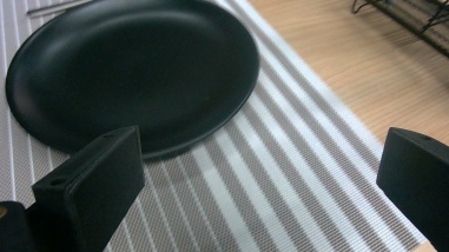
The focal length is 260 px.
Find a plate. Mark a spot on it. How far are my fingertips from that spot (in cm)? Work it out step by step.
Where the fingertips would meet: at (258, 145), depth ≈ 11.4 cm
Plate: at (133, 64), depth ≈ 25.0 cm
Ahead = object depth − fingertip depth = 25.0 − 11.4 = 13.6 cm
Right of the fingertips ≈ -11.1 cm
Down from the fingertips ≈ -7.1 cm
Total distance = √(ahead² + right² + down²) = √(13.6² + (-11.1)² + (-7.1)²) = 18.9 cm
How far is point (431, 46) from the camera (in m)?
0.259
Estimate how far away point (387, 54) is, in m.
0.292
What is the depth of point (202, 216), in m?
0.182
